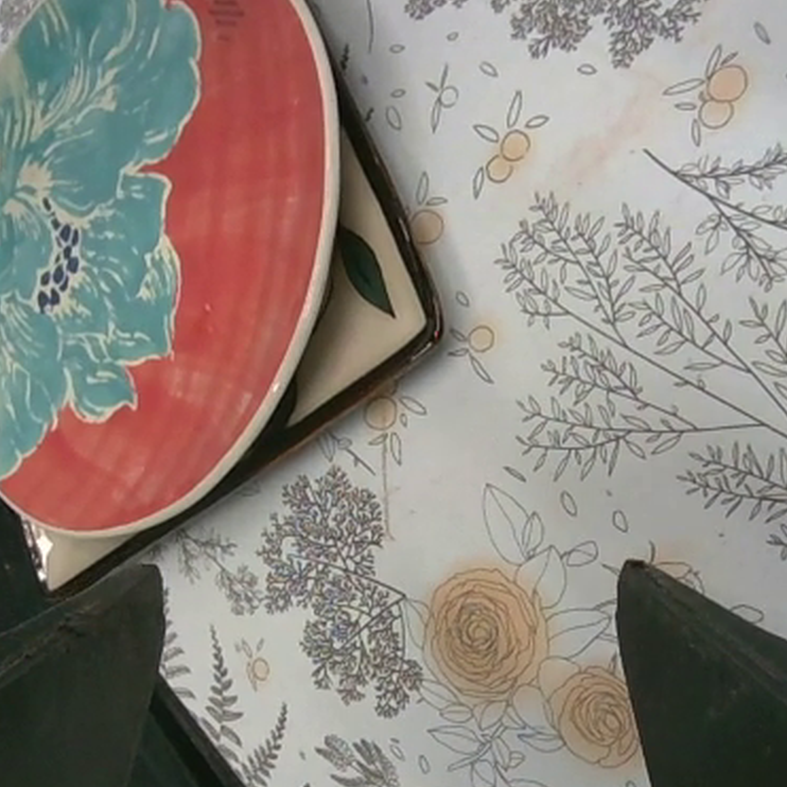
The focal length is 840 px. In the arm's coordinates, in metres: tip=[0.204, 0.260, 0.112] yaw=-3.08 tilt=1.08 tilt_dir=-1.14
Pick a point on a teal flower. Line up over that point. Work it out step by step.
Teal flower: at (54, 266)
Spot straight below the gripper: (592, 572)
Offset right in the picture ≈ -0.216 m
Offset up in the picture ≈ 0.122 m
Picture right, in the arm's axes = (cos(yaw), sin(yaw)) = (cos(-3.08), sin(-3.08)) = (-0.998, -0.062)
Picture up, in the arm's axes = (-sin(yaw), cos(yaw)) = (0.062, -0.998)
Move = offset right × picture right + offset up × picture up = -0.216 × (-0.998, -0.062) + 0.122 × (0.062, -0.998) = (0.223, -0.108) m
New position = tip + move = (0.204, 0.260) + (0.223, -0.108) = (0.427, 0.152) m
Distance to move = √(0.223² + (-0.108)²) = 0.248 m
Lined up before the move (within 0.02 m)? 0.248 ≥ 0.02, so no
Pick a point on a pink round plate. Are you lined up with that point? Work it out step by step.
Pink round plate: at (138, 213)
Spot straight below the gripper: (592, 572)
Offset right in the picture ≈ -0.164 m
Offset up in the picture ≈ 0.132 m
Picture right, in the arm's axes = (cos(yaw), sin(yaw)) = (cos(-3.08), sin(-3.08)) = (-0.998, -0.062)
Picture up, in the arm's axes = (-sin(yaw), cos(yaw)) = (0.062, -0.998)
Move = offset right × picture right + offset up × picture up = -0.164 × (-0.998, -0.062) + 0.132 × (0.062, -0.998) = (0.172, -0.122) m
New position = tip + move = (0.204, 0.260) + (0.172, -0.122) = (0.376, 0.138) m
Distance to move = √(0.172² + (-0.122)²) = 0.211 m
Lined up (within 0.02 m)? 0.211 ≥ 0.02, so no
